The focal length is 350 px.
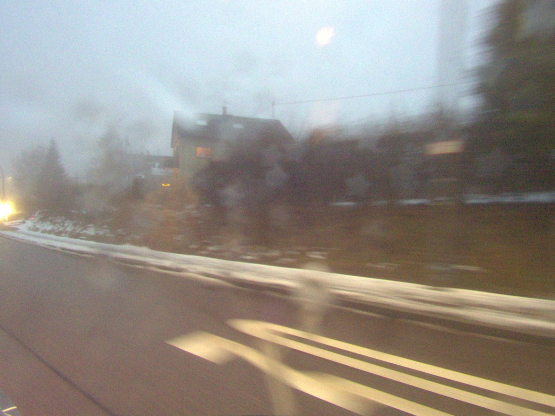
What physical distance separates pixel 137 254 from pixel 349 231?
6854mm

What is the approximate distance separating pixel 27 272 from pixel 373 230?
342 inches

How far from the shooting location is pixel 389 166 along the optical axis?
8458 mm

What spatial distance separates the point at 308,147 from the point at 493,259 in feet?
16.7

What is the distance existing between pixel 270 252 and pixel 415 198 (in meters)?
3.76

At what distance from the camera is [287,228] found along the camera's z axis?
9651 mm

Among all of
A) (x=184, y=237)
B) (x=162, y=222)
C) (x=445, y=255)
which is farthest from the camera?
(x=162, y=222)

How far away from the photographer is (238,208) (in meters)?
11.9

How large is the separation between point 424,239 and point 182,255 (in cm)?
709

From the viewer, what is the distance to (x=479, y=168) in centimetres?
736

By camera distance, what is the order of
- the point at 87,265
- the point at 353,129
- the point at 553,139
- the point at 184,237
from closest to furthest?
the point at 553,139 → the point at 353,129 → the point at 87,265 → the point at 184,237

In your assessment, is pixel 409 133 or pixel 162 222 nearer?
pixel 409 133

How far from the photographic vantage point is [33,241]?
655 inches

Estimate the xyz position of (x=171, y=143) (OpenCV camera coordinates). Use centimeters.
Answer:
(-1302, -766, 4155)

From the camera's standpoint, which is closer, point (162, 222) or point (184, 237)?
point (184, 237)

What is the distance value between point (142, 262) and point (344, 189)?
5825 millimetres

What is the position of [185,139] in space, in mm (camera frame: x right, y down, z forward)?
(-8933, -6452, 33167)

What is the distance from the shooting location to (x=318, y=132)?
970cm

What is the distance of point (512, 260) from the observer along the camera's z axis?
613 centimetres

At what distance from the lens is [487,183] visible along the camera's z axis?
7411 millimetres

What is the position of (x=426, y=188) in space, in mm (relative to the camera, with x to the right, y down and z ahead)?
(3369, -433, 8078)

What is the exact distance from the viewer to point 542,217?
6.67m

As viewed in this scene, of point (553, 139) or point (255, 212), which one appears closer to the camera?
point (553, 139)
